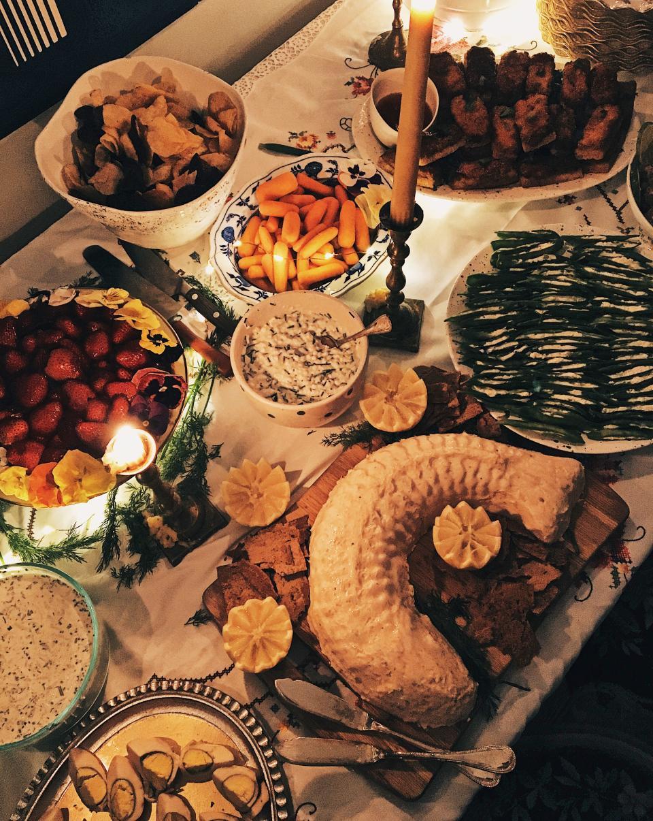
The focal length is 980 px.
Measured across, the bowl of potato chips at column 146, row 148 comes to twenty-four centimetres.
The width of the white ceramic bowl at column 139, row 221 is twenty-four centimetres.
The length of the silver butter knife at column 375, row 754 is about twenty-two centimetres.
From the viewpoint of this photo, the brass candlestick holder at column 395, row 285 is one hundred six centimetres away.
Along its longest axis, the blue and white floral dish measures twenty-two centimetres.
